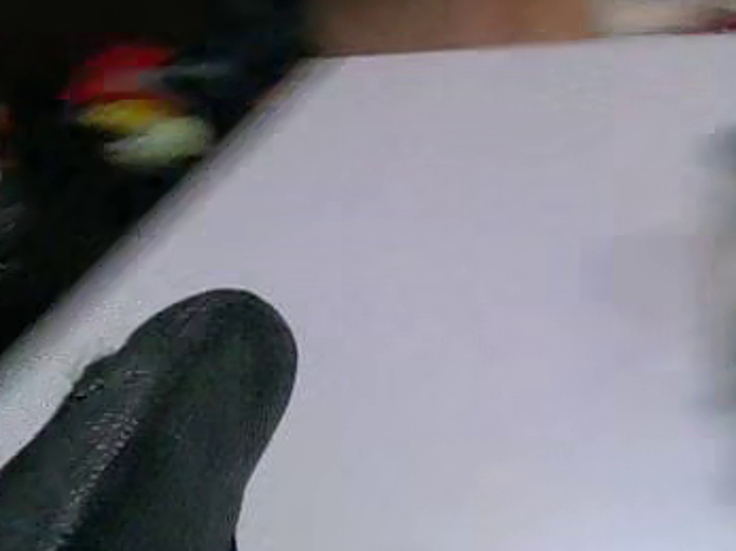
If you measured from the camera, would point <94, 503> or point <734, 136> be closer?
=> point <94, 503>
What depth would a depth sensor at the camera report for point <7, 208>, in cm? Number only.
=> 107.6
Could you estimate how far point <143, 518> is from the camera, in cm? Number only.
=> 7.0
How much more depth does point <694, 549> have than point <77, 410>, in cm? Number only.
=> 16.8
